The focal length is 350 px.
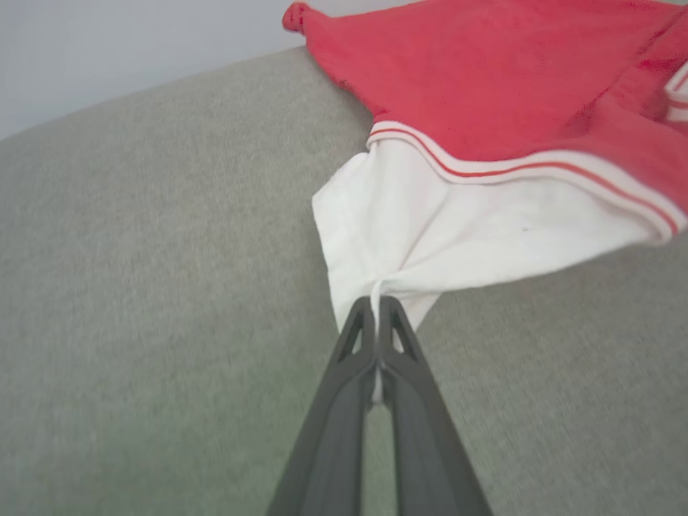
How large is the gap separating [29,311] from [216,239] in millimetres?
120

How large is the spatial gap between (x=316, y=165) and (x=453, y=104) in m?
0.103

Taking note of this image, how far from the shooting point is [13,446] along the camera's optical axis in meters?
0.182

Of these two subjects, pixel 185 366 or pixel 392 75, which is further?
pixel 392 75

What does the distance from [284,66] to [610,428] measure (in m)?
0.327

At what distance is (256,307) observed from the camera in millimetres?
184

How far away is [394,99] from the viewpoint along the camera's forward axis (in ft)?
0.777

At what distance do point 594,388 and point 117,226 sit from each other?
282 mm

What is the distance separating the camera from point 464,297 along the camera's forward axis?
0.560 ft

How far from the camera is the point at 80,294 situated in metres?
0.216

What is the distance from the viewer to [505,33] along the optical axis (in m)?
0.261

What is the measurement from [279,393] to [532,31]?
32.0 cm

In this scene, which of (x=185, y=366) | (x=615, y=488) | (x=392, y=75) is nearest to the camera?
(x=615, y=488)

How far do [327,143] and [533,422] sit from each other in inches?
7.67

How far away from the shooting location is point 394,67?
0.258 metres

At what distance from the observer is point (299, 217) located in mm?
206

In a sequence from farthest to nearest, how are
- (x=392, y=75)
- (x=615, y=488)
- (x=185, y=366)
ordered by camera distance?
(x=392, y=75), (x=185, y=366), (x=615, y=488)

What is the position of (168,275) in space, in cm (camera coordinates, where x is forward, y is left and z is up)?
(20.7, 9.8, -1.0)

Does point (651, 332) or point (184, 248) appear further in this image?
point (184, 248)

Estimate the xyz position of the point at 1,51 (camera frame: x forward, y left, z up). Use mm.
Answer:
(341, 327, 197)

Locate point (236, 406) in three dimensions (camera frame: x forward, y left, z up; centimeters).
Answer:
(16.4, 4.8, -6.7)

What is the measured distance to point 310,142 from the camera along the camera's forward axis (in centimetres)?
23.7

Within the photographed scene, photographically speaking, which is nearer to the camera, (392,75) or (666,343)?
(666,343)
